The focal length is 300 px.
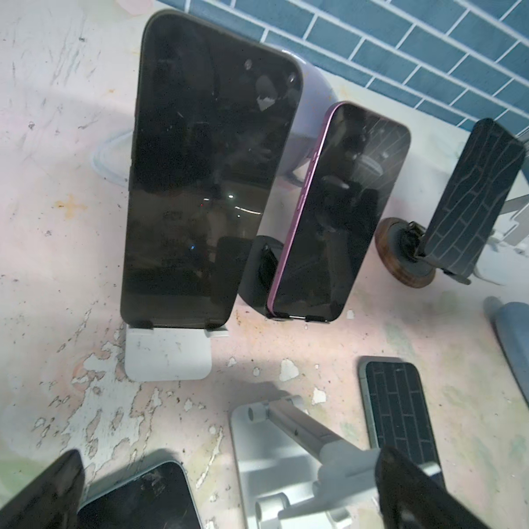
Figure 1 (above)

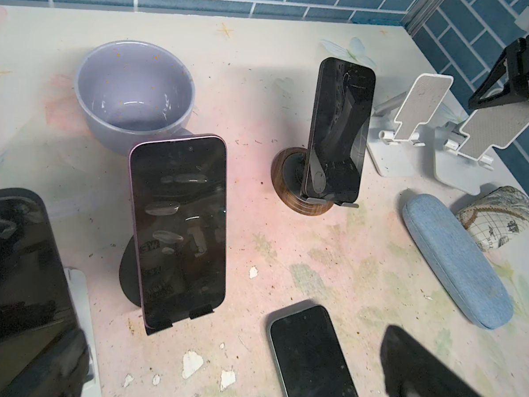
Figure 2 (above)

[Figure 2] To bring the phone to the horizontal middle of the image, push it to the right.
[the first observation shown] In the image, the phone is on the right.
